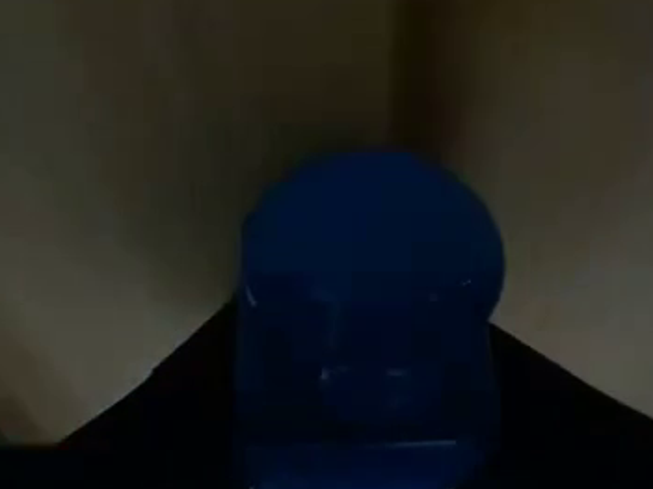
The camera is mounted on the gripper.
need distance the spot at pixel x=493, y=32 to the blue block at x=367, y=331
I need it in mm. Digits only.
41
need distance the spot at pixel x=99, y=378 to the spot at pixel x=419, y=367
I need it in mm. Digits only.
79
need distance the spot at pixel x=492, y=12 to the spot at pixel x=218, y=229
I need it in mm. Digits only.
51
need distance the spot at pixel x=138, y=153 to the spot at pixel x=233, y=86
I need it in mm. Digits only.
17
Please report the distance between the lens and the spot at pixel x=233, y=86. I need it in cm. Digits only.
7.7
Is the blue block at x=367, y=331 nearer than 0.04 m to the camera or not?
No.
